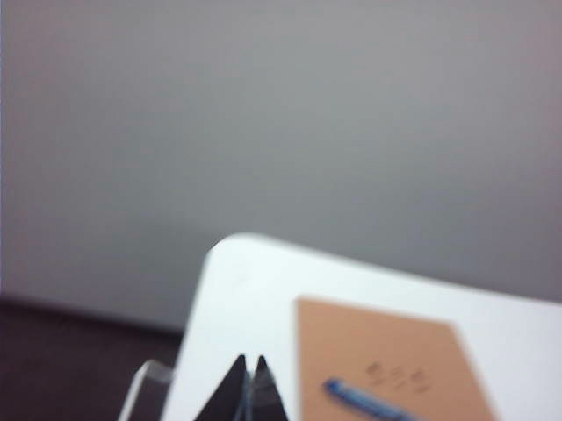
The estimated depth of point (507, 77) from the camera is 689 millimetres.
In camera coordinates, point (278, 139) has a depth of 776 millimetres.
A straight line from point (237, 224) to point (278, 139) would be 230 millimetres long.
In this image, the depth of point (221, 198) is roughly 861 millimetres.
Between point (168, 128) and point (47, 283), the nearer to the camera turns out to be point (168, 128).
